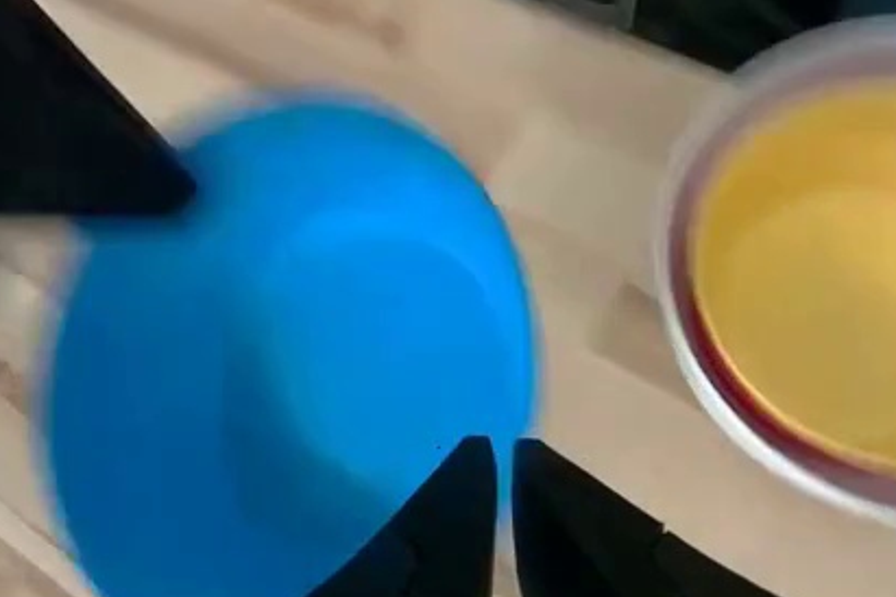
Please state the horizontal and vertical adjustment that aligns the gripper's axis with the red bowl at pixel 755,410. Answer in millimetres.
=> right 77 millimetres, then down 26 millimetres
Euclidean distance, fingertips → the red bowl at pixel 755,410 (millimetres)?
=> 119 millimetres
